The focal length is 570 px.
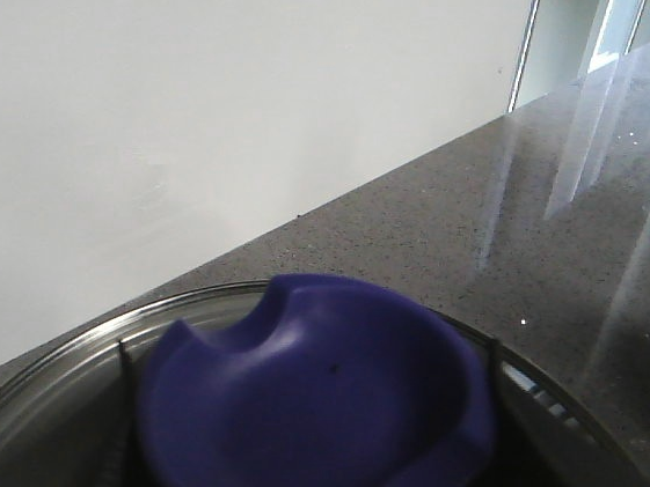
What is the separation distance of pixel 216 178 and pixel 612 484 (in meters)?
0.39

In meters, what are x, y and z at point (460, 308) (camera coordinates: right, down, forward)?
(0.102, 0.049, 0.433)

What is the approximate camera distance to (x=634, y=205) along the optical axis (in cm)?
56.5

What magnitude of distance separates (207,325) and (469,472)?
12.1 centimetres

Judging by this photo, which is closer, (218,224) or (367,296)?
(367,296)

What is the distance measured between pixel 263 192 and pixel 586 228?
29.8 cm

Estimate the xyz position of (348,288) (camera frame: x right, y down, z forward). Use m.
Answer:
(0.004, 0.009, 0.108)

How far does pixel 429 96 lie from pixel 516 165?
12.1 centimetres

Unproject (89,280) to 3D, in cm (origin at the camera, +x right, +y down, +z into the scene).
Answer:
(-15.8, 2.5, 38.5)

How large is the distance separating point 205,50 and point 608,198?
419 millimetres

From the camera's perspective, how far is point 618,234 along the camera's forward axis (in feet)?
1.72

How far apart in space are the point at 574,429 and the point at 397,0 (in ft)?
1.56

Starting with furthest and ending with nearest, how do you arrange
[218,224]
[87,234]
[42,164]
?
[218,224] > [87,234] > [42,164]

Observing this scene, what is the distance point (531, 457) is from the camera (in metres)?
0.07

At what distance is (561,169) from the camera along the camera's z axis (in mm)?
615

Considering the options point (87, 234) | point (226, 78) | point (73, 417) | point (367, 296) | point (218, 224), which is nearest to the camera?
point (73, 417)

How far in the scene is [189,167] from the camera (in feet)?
1.32

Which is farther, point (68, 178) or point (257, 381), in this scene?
point (68, 178)

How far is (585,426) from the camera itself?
156 millimetres

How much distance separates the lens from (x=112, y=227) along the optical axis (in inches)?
14.96

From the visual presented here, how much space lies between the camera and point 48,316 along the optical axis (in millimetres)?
374

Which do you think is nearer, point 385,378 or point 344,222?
point 385,378

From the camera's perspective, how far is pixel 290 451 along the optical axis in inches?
3.48
